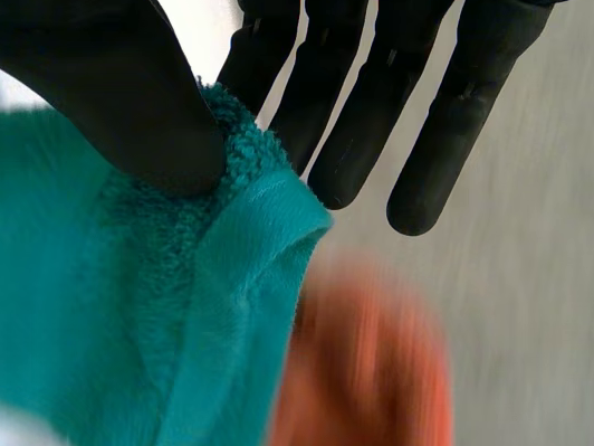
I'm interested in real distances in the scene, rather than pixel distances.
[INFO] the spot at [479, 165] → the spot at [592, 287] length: 20.6 centimetres
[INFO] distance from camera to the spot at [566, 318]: 57.8 centimetres
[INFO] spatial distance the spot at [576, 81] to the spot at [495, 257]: 23.4 centimetres
